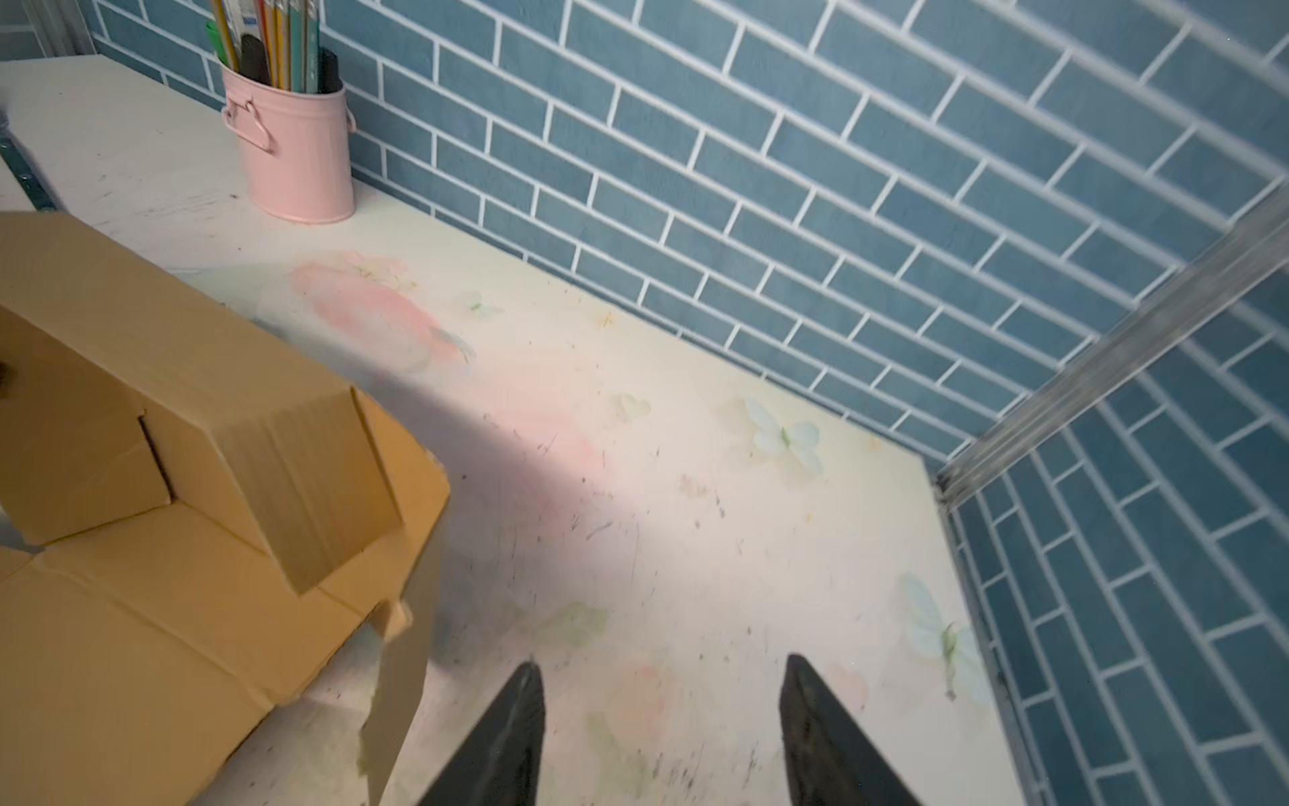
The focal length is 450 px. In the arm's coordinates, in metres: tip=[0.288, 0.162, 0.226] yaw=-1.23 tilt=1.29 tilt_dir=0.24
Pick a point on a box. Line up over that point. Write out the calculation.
Box: at (248, 434)
Going straight down, the gripper lands: below the image
Offset right in the image ≈ -0.116 m
Offset up in the image ≈ 0.067 m
Image right, in the arm's axes = (cos(yaw), sin(yaw)) = (cos(-1.23), sin(-1.23)) = (0.334, -0.942)
Image up, in the arm's axes = (-sin(yaw), cos(yaw)) = (0.942, 0.334)
Move = offset right * image right + offset up * image up = -0.116 * (0.334, -0.942) + 0.067 * (0.942, 0.334) = (0.024, 0.132) m
New position = tip + move = (0.288, 0.162) + (0.024, 0.132) = (0.312, 0.294) m
Distance to move = sqrt(0.024^2 + 0.132^2) = 0.134 m
Lined up already (within 0.02 m)? 0.134 >= 0.02, so no
